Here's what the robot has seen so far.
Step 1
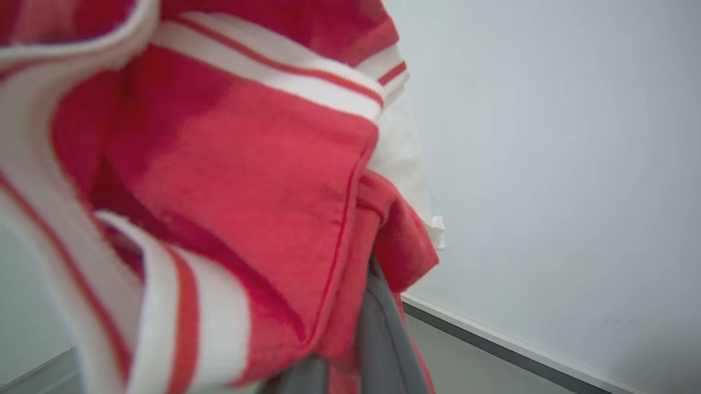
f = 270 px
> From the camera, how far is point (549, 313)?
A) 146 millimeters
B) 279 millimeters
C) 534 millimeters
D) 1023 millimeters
C
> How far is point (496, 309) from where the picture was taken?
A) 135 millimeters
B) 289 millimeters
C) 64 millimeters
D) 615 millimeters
D
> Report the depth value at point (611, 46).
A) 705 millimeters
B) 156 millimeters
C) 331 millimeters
C
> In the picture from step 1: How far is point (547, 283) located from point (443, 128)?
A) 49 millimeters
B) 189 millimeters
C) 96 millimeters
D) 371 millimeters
D
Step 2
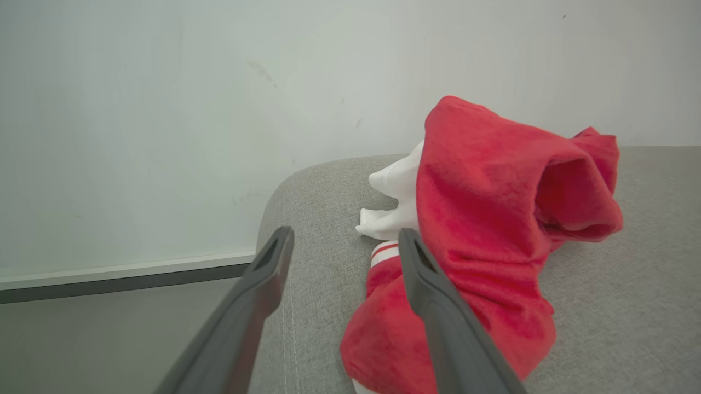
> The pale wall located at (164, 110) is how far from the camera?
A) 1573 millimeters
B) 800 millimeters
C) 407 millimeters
C
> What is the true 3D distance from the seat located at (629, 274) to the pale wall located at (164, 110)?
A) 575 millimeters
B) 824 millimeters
A
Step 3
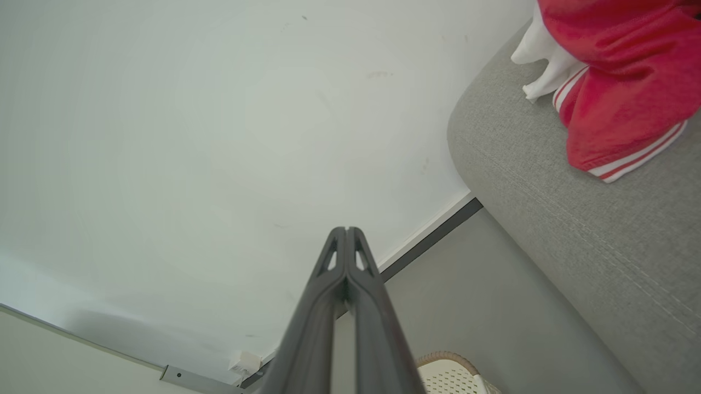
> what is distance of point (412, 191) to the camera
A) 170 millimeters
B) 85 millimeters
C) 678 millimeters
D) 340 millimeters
C
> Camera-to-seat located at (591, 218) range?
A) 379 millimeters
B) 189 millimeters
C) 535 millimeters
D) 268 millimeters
B
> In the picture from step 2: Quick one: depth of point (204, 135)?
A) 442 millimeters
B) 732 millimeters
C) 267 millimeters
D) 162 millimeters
A
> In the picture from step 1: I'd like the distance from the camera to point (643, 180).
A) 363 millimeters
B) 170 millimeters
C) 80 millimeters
A
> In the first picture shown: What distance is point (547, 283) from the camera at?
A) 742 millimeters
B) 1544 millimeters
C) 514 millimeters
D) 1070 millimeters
C
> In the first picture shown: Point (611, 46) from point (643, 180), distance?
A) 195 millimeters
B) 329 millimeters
A
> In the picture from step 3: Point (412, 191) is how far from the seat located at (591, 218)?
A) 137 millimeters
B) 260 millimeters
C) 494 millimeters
C
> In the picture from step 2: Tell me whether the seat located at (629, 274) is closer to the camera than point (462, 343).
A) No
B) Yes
A
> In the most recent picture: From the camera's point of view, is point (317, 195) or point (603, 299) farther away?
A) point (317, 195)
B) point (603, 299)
A
